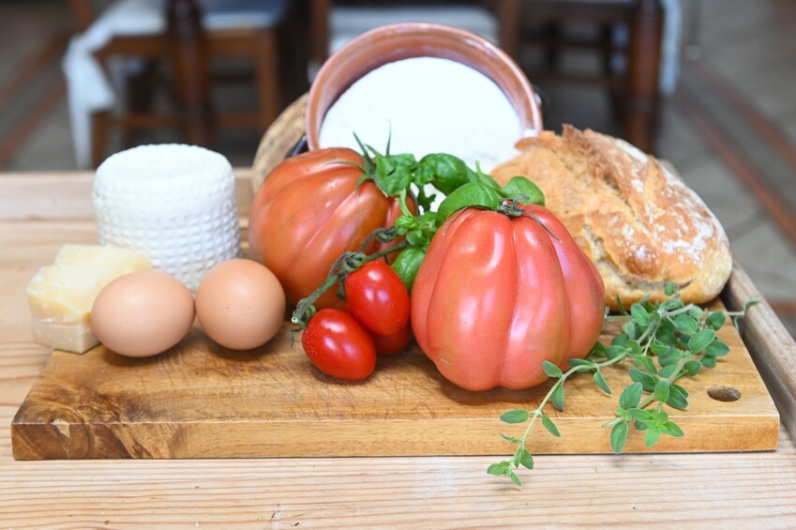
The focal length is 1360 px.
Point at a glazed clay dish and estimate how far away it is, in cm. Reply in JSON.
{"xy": [417, 47], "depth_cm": 90.8}
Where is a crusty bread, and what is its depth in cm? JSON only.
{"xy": [627, 216], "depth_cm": 81.2}
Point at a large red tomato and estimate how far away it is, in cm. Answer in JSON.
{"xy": [505, 299], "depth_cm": 70.8}
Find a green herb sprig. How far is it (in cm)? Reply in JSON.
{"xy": [650, 374], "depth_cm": 72.8}
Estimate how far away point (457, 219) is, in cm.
73.0
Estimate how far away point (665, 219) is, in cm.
80.9
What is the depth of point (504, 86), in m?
0.900
